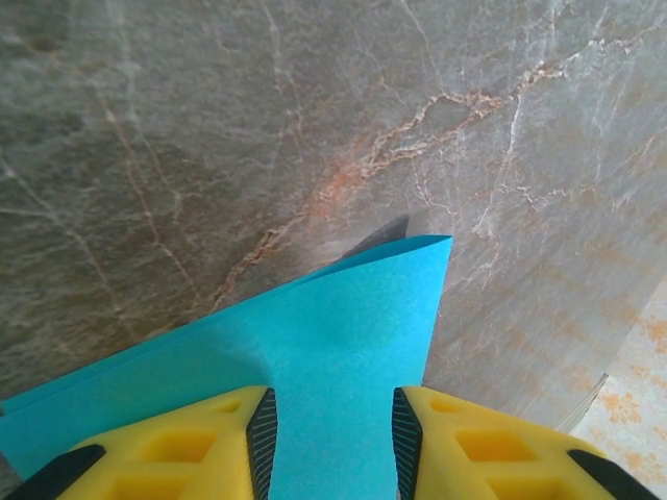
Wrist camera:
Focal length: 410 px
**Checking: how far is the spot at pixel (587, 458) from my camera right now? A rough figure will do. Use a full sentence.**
The spot at pixel (587, 458) is at a depth of 6 centimetres.

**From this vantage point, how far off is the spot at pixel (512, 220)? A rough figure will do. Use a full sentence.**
The estimated depth of the spot at pixel (512, 220) from the camera is 14 centimetres.

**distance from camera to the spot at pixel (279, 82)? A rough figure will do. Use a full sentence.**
The spot at pixel (279, 82) is at a depth of 6 centimetres.

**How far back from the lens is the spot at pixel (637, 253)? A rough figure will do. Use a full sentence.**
The depth of the spot at pixel (637, 253) is 31 centimetres.

